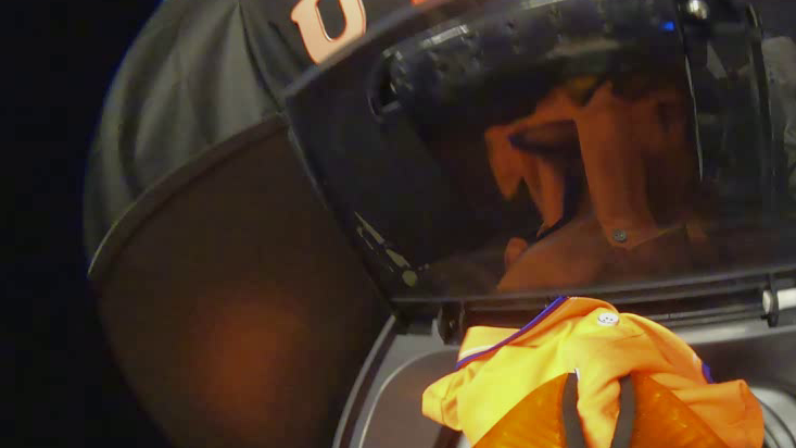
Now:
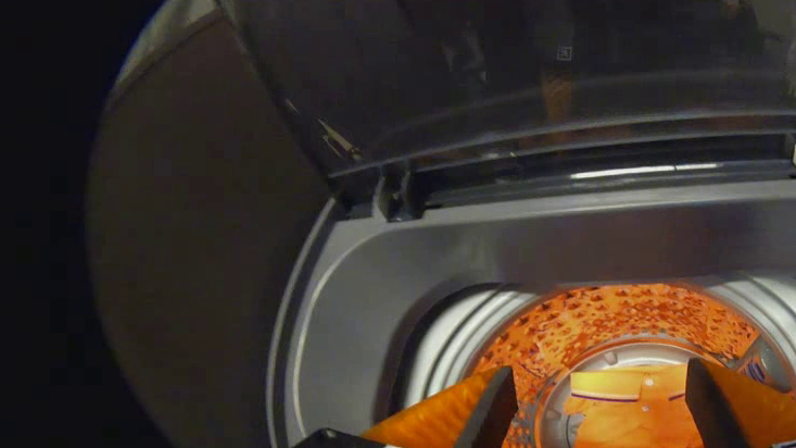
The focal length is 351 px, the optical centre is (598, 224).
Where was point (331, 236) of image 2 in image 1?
[392, 347]
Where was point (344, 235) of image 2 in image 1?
[404, 347]
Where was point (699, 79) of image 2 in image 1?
[682, 250]
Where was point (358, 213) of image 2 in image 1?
[416, 330]
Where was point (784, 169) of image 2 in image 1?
[755, 311]
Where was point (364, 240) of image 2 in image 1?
[423, 355]
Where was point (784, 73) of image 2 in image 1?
[749, 237]
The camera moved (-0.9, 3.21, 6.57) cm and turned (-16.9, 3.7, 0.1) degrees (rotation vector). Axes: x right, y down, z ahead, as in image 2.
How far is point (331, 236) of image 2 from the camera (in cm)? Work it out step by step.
Same point in image 1: (392, 347)
Lens distortion: too large to triangulate
Depth ≈ 17.6 cm
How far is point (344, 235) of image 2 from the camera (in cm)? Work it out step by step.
Same point in image 1: (404, 347)
Lens distortion: too large to triangulate
Depth ≈ 17.4 cm
